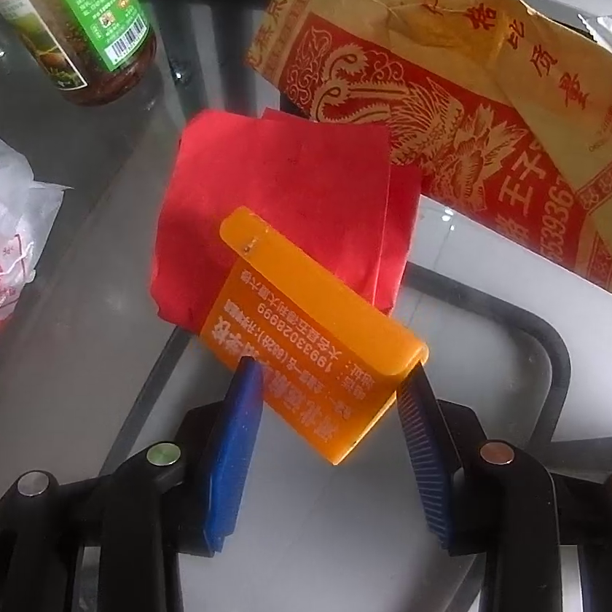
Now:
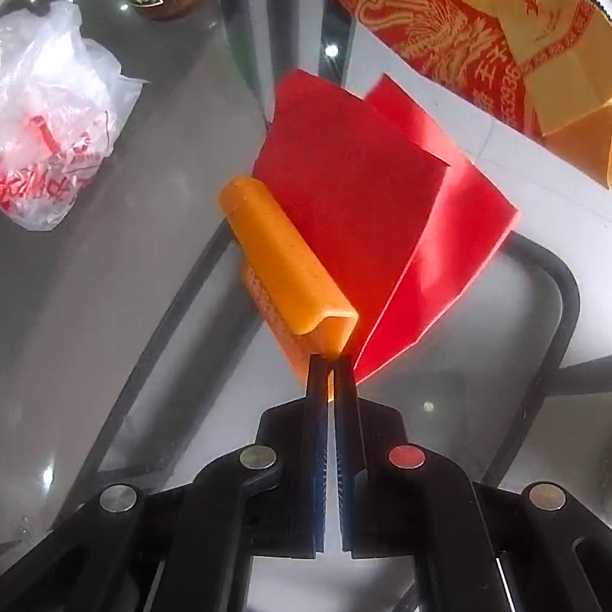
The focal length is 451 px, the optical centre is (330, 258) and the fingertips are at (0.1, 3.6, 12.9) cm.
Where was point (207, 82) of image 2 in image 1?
[147, 175]
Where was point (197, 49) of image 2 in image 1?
[134, 134]
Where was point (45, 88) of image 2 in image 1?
out of view
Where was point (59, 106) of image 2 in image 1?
out of view
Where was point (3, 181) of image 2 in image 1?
out of view
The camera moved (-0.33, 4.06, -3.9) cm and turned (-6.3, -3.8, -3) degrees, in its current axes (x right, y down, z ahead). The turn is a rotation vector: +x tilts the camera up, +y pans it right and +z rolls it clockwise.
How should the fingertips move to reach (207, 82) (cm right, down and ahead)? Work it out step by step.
Match in image 1: (147, 175)
Lens distortion: too large to triangulate
Depth: about 31.2 cm
Right of the camera: about -9.3 cm
Down from the camera: about -13.3 cm
Offset = (right, down, depth) - fingertips = (-9.3, -13.3, 31.2) - (0.1, 3.6, 12.9) = (-9.4, -16.9, 18.3) cm
Would the fingertips close on that exact spot? no
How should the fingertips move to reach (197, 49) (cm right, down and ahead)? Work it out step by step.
Match in image 1: (134, 134)
Lens distortion: large, but it has little effect on this depth
With the camera's turn undone = (134, 134) rotated by (6.3, 3.8, 3) degrees = (170, 73)
Disparity in x = 170 - 197 = -27 px
Pixels from centre = 170 - 330 = -160 px
Depth = (focal length * move right - pixels from centre * move ahead) / disparity = (451 * (-0.33) - (-160) * (-3.9)) / (-27) = (-148.83 - 624) / (-27) = -772.83 / (-27) = 28.6 cm
Right of the camera: about -9.5 cm
Down from the camera: about -14.9 cm
Offset = (right, down, depth) - fingertips = (-9.5, -14.9, 28.6) - (0.1, 3.6, 12.9) = (-9.6, -18.5, 15.7) cm
Would the fingertips close on that exact spot? no
